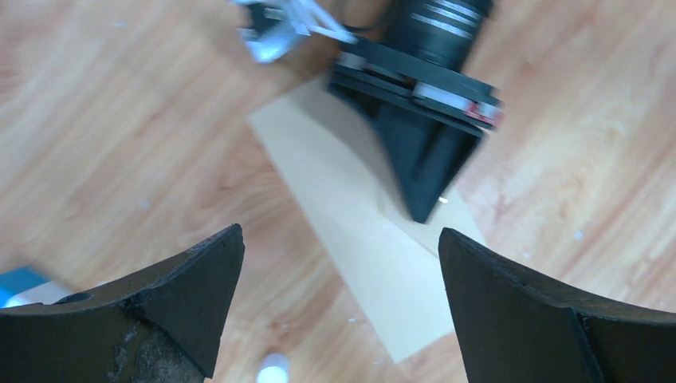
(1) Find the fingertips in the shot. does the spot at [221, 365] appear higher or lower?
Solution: lower
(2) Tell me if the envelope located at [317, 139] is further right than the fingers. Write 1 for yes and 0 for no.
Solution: 0
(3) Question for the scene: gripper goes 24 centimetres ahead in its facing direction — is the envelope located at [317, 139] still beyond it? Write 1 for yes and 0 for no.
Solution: 0
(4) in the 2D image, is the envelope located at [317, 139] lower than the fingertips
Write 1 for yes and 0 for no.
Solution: 0
